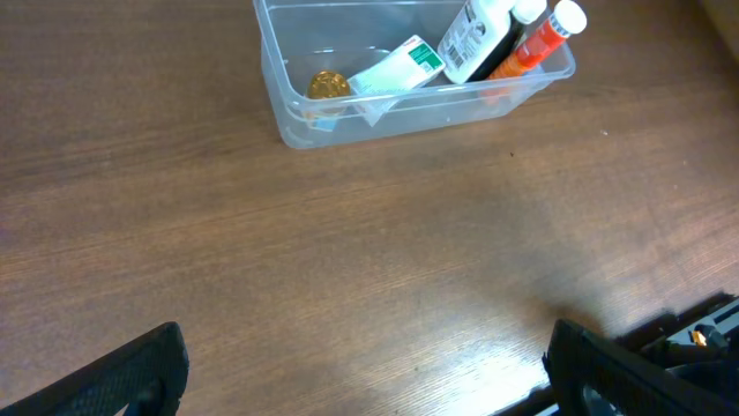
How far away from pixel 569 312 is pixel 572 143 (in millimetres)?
226

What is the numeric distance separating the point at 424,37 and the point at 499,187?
20.6cm

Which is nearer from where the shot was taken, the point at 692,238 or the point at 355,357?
the point at 355,357

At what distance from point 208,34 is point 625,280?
22.17 inches

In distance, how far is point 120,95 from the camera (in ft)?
1.124

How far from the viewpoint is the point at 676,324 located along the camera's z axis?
46.8cm

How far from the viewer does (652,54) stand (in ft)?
2.076

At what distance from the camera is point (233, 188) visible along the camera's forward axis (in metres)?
0.349

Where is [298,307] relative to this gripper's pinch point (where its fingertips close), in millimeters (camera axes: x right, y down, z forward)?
(-63, 55, 240)

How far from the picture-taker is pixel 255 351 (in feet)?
1.031

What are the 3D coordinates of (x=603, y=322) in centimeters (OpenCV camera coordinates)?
(27.3, 13.3, 43.4)

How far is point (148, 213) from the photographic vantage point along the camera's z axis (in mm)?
320

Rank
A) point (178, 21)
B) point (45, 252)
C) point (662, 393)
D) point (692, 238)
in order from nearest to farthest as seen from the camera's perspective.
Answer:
point (662, 393) < point (45, 252) < point (178, 21) < point (692, 238)

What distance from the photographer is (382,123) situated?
0.373 m

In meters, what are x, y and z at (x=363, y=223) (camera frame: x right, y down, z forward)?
(-0.007, 0.015, 0.378)

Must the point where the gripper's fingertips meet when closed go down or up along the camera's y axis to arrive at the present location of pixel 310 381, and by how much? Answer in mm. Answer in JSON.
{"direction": "down", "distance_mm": 115}

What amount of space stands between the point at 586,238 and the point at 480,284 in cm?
16.9

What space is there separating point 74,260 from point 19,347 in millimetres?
67

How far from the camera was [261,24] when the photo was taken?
0.991 ft

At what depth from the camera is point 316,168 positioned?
381 millimetres

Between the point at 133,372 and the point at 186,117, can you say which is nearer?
the point at 133,372

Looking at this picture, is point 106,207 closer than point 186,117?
Yes

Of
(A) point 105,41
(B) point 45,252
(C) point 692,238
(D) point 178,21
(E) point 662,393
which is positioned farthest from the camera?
(C) point 692,238

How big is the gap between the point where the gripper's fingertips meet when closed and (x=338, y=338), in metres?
0.259

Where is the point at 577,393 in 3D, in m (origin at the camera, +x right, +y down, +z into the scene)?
(0.047, 0.041, 0.083)

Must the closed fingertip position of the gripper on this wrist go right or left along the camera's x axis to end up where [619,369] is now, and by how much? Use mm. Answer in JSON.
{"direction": "right", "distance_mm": 48}

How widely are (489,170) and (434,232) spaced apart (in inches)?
4.42
